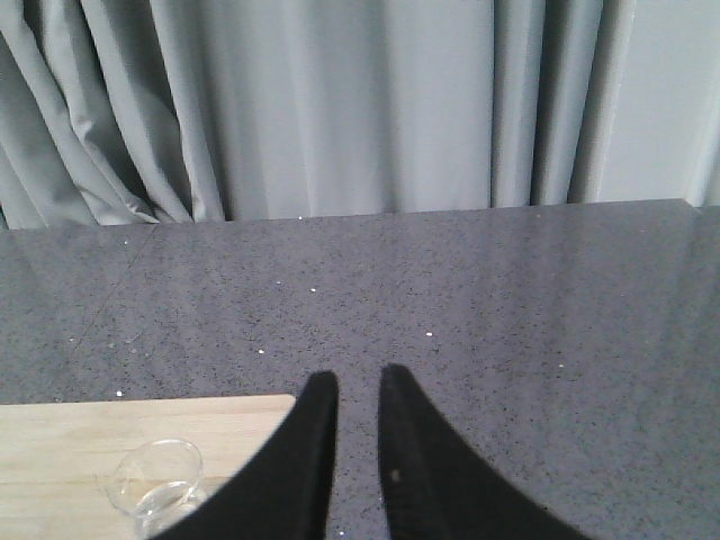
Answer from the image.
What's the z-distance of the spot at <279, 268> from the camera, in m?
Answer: 0.615 m.
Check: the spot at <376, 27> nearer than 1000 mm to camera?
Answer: yes
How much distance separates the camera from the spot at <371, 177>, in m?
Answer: That's 0.693 m.
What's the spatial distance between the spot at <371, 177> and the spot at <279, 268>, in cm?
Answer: 17.3 cm or so.
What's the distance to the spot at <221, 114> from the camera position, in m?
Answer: Its depth is about 0.678 m.
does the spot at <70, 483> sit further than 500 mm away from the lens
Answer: no
